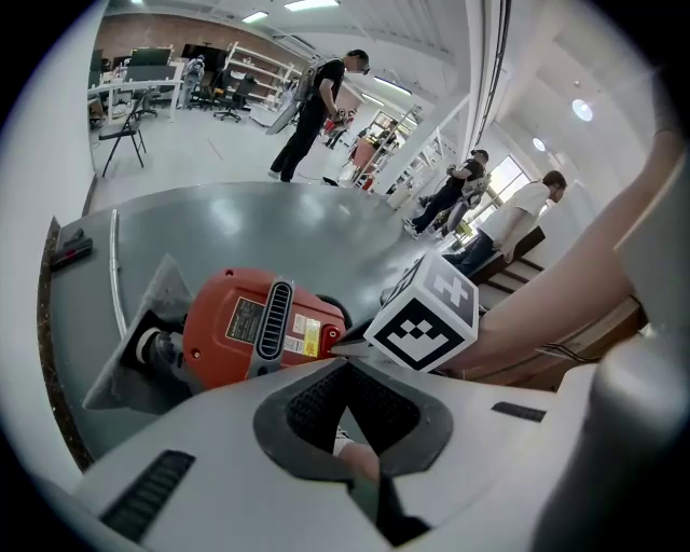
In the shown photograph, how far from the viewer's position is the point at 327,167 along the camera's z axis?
313.3 centimetres

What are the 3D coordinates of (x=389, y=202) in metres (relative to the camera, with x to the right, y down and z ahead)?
(0.818, -1.372, 2.731)

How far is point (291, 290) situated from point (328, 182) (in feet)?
6.984

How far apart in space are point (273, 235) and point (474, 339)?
97.6cm

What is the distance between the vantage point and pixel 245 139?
6.833 ft

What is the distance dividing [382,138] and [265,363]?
4.180 m

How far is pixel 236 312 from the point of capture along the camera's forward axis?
19.1 cm

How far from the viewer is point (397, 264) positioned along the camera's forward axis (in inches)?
60.71

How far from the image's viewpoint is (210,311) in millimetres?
173

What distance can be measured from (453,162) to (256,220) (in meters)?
7.816

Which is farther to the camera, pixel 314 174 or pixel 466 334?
pixel 314 174

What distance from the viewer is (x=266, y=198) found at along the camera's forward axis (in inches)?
40.50

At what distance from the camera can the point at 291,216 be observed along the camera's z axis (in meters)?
1.071

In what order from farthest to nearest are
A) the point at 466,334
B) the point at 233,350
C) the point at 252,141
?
the point at 252,141
the point at 233,350
the point at 466,334

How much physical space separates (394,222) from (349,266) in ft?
5.168

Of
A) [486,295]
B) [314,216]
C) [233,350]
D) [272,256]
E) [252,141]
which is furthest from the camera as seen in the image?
[252,141]

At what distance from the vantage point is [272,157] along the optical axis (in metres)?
2.133

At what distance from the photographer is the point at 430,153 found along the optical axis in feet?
9.421

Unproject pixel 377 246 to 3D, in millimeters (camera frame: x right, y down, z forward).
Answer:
(321, -303, 1527)

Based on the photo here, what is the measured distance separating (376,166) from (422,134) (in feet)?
3.899

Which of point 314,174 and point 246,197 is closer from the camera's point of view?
point 246,197

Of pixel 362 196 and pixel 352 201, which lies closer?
pixel 352 201

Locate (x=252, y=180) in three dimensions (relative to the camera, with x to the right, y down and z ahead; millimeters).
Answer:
(-1049, -1119, 1562)
